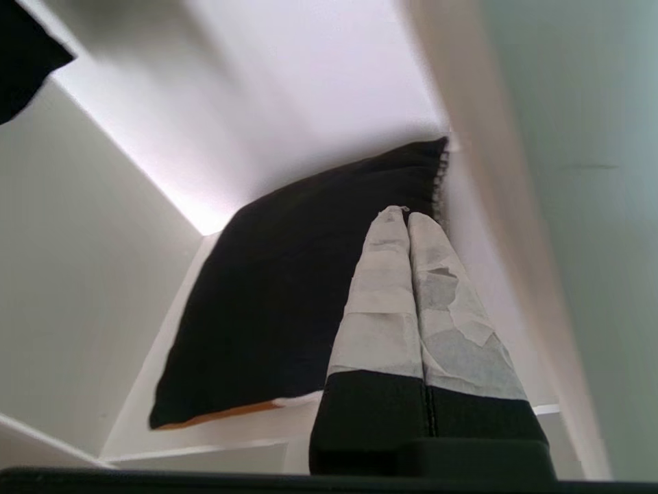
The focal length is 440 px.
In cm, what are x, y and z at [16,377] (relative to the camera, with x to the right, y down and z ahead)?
(-43.8, 18.3, 65.5)

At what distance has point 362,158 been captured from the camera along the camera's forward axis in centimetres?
80.3

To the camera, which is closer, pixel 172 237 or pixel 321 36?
pixel 321 36

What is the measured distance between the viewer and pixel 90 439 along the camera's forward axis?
715 millimetres

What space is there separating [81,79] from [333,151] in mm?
435

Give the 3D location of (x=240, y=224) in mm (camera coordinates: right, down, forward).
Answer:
(-144, -38, 743)

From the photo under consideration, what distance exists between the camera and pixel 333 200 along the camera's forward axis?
654mm

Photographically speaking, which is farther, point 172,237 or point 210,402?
point 172,237

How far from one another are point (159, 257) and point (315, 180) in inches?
14.80

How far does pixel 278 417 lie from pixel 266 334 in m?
0.12

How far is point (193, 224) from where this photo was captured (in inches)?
39.39

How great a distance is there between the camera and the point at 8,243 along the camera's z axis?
2.244ft

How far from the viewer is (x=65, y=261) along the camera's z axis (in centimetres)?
74.8

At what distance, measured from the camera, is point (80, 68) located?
0.75 meters

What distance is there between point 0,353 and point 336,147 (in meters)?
0.59

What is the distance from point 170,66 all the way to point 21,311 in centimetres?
42.8

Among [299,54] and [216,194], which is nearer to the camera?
[299,54]

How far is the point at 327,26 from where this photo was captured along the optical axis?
24.72 inches

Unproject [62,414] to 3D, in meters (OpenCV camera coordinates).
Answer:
(-0.398, 0.250, 0.691)

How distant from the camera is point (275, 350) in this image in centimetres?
53.2

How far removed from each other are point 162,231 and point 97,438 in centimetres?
38.8
